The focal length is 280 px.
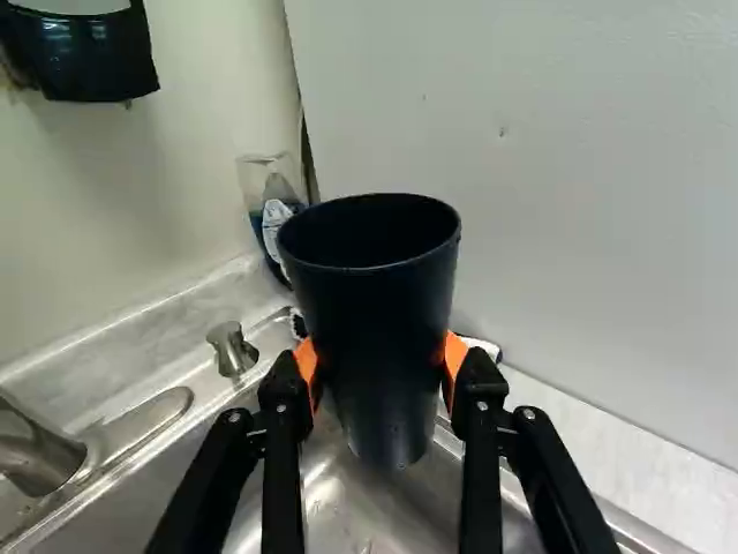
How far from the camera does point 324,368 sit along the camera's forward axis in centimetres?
14.0

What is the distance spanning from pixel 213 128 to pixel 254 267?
0.199 metres

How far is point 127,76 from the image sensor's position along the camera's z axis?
228mm

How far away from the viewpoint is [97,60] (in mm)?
211

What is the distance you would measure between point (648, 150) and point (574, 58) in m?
0.083

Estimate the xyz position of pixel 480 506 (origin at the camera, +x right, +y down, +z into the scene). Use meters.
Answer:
(0.032, 0.069, 0.087)

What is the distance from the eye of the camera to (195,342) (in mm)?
410

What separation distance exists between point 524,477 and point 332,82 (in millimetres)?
413

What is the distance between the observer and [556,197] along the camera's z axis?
0.779 feet

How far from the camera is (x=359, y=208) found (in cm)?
15.3

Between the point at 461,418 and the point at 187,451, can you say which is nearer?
the point at 461,418

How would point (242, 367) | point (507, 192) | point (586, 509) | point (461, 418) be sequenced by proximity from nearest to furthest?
point (586, 509), point (461, 418), point (507, 192), point (242, 367)

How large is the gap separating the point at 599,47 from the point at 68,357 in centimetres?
57.9

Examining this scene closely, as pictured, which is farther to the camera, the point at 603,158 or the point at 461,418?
the point at 603,158

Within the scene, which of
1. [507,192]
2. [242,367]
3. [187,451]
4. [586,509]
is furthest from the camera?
[242,367]

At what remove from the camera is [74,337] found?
1.039 ft

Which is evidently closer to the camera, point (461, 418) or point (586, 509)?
point (586, 509)

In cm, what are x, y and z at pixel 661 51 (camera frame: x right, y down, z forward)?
(17.8, -14.9, 16.2)

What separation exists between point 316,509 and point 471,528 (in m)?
0.420

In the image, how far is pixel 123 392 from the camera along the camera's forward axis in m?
0.356

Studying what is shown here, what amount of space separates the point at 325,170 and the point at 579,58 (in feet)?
1.044

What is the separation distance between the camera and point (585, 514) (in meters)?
0.083

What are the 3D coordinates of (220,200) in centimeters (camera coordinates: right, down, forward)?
(-22.7, -12.8, 39.6)
